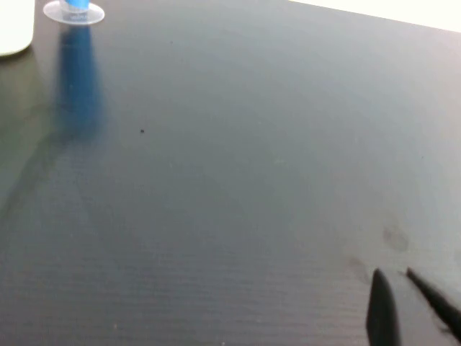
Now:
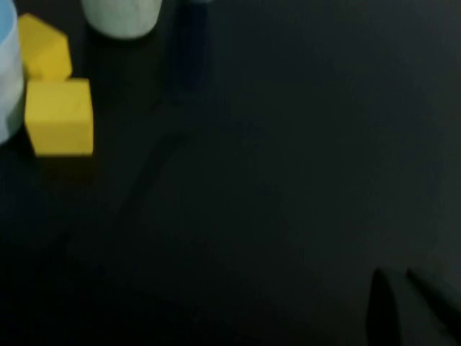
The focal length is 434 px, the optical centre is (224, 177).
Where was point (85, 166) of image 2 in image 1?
out of view
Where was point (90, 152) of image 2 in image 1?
out of view
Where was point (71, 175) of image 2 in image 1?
out of view
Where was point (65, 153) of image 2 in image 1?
out of view
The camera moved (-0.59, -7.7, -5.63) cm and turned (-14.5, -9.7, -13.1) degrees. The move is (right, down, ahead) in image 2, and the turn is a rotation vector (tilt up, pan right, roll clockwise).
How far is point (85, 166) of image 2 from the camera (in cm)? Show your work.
Match in image 1: out of view, so can't triangulate
Estimated depth ≈ 29.1 cm
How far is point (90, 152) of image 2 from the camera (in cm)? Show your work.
Match in image 1: out of view, so can't triangulate
Estimated depth ≈ 29.6 cm
